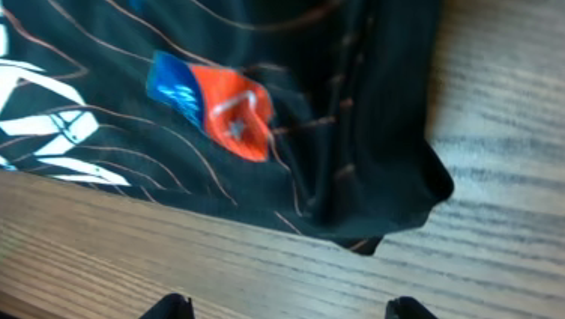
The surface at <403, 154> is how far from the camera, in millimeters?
The camera is 117 millimeters from the surface at <403, 154>.
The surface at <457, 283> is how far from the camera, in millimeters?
The camera is 171 millimeters from the surface at <457, 283>.
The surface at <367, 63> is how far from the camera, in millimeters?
The camera is 110 millimeters from the surface at <367, 63>.
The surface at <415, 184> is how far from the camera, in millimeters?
The camera is 119 millimeters from the surface at <415, 184>.
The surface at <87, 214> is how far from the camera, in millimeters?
The camera is 222 millimeters from the surface at <87, 214>.
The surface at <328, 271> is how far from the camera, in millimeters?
The camera is 189 millimeters from the surface at <328, 271>.
